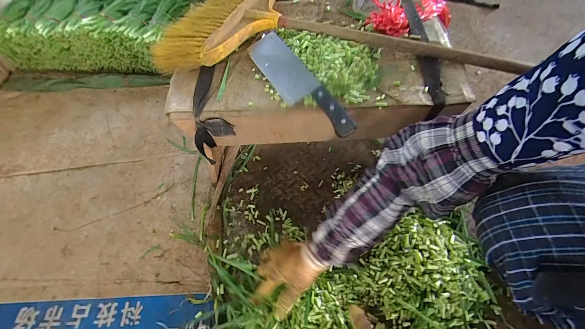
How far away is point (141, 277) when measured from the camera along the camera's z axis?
546 mm

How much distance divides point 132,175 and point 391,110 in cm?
63.4

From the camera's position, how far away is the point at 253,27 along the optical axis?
1.640ft

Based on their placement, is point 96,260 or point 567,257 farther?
point 96,260

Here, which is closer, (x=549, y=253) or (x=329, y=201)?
(x=549, y=253)

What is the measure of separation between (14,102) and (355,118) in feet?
3.32

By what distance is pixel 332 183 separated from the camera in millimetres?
634

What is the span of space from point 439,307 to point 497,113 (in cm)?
36.7

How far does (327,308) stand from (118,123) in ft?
2.40

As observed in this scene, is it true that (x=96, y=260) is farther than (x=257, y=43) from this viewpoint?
Yes

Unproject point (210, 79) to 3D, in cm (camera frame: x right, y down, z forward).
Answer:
(-15.3, -15.9, 48.3)

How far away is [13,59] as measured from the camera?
0.82 m

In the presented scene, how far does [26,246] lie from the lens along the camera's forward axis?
1.903 ft

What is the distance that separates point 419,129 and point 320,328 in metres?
0.37

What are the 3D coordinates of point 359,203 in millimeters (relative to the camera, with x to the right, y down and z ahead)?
(102, 60, 395)

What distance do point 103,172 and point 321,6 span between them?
0.66 m

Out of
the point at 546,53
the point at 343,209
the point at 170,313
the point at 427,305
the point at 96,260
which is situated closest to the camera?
the point at 343,209

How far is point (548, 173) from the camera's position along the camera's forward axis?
0.850ft

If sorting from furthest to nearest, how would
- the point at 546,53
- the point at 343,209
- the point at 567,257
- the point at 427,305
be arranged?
the point at 546,53
the point at 427,305
the point at 343,209
the point at 567,257

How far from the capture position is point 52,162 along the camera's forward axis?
683 millimetres

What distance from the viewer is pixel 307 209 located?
607 millimetres

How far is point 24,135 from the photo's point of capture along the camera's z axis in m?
0.74

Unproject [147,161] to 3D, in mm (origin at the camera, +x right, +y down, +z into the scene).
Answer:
(-383, -9, 685)
